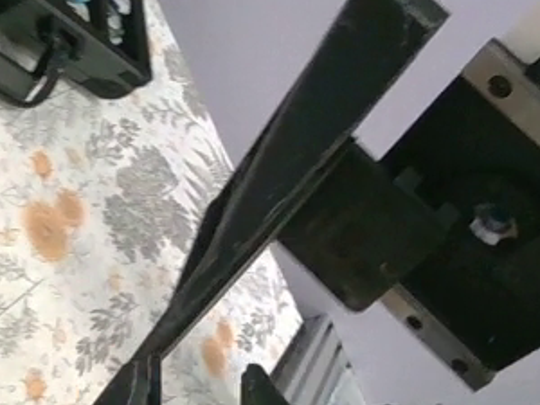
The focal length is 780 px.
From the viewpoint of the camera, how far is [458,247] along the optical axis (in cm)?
23.4

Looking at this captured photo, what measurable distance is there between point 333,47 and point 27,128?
0.425 meters

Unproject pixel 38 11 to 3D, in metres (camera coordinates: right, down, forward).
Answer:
(-0.167, -0.136, 0.557)

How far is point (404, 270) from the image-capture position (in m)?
0.237

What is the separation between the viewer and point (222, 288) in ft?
0.666

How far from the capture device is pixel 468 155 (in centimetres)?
22.0

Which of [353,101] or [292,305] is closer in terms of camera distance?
[353,101]

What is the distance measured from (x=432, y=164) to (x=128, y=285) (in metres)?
0.430

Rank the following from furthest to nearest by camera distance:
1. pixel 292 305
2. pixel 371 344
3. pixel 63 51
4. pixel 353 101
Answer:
pixel 371 344
pixel 292 305
pixel 63 51
pixel 353 101

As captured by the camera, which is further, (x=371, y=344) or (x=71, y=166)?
(x=371, y=344)

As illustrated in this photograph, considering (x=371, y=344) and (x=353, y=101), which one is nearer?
(x=353, y=101)

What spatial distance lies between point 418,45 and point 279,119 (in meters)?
0.038

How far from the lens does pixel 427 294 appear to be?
24.6 centimetres

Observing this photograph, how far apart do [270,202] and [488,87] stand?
0.063 m

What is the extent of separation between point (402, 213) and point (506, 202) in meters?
0.028

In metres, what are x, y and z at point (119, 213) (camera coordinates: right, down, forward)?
(-0.126, 0.010, 0.642)

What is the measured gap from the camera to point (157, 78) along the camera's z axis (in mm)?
803

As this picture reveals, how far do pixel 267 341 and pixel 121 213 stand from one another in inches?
9.88

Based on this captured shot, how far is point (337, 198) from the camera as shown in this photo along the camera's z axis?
0.235m

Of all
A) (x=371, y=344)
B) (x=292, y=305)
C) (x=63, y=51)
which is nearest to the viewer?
(x=63, y=51)

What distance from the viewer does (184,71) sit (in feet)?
2.873

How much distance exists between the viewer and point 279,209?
20.1 centimetres

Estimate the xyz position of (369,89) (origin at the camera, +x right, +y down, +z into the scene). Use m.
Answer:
(0.024, -0.027, 0.192)
